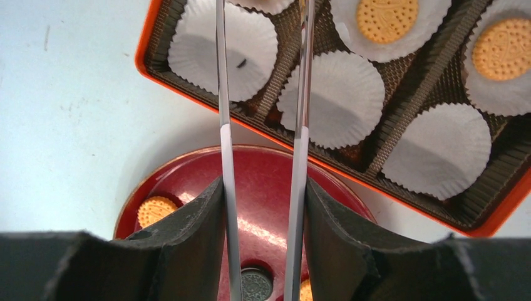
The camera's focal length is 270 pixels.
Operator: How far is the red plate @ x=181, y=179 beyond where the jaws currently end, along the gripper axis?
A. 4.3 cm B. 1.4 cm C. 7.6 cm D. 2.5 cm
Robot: C
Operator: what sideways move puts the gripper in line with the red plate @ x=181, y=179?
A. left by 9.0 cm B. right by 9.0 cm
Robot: A
